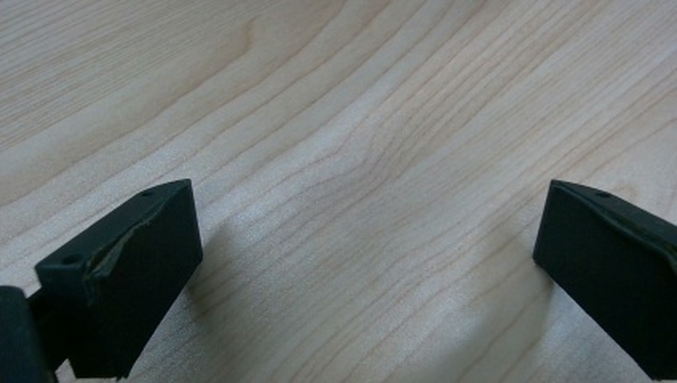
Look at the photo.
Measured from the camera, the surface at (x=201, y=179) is 3.8 inches away.
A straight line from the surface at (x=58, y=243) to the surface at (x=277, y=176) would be 2.3 inches long.
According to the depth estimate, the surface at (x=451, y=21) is 4.8 inches from the camera.
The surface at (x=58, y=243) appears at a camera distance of 3.5 inches.
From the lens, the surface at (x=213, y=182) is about 3.7 inches away.
